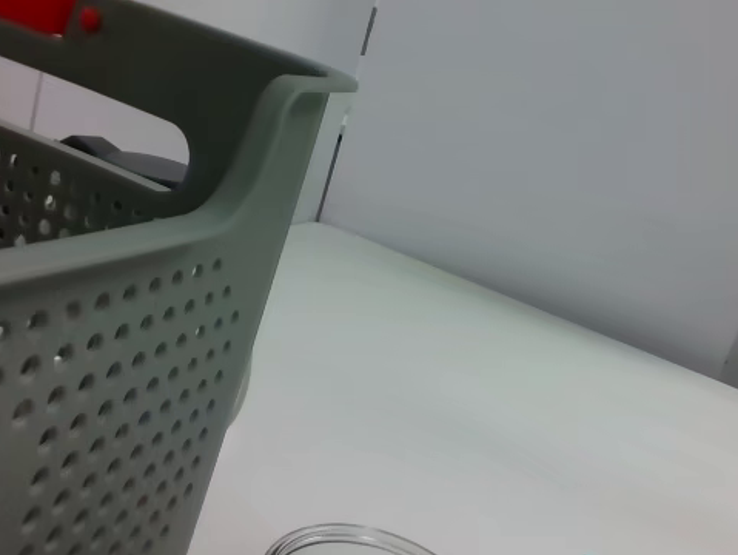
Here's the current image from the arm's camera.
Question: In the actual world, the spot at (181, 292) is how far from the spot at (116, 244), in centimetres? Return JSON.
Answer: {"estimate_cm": 4.4}

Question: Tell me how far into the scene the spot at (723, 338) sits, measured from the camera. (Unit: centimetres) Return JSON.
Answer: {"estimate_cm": 81.2}

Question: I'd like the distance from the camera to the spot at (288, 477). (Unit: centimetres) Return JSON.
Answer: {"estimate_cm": 43.4}

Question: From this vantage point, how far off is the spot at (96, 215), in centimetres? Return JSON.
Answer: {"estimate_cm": 36.1}

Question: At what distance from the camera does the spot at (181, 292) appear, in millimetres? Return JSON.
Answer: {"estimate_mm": 239}

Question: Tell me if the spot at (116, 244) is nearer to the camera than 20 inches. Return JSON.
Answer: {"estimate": true}

